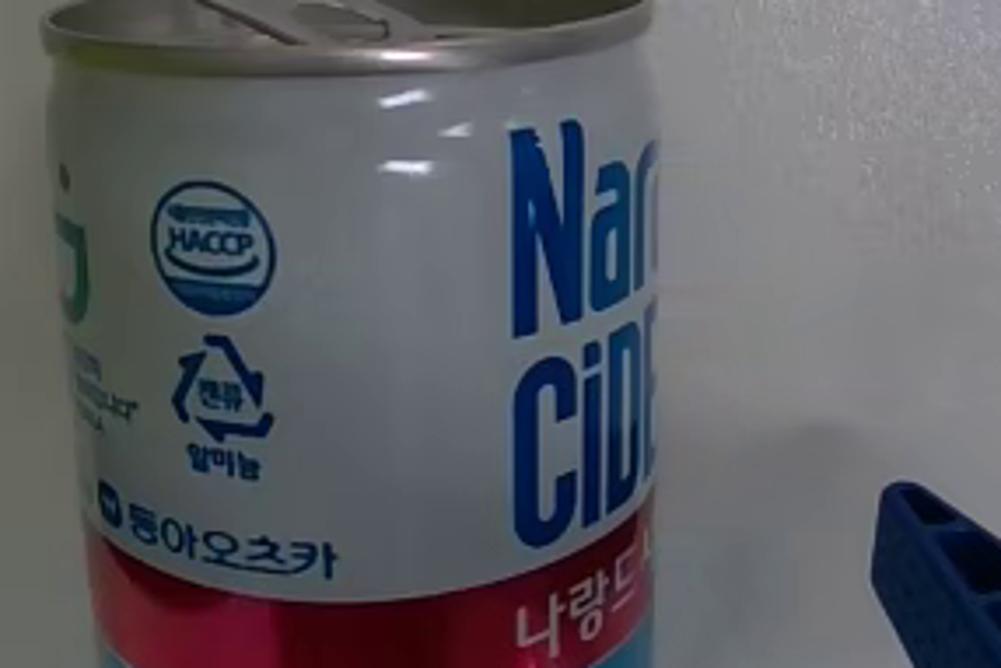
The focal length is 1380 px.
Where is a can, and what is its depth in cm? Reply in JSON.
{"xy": [362, 361], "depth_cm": 9.8}
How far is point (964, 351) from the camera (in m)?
0.14
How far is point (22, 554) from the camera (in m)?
0.16
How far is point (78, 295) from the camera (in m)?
0.11
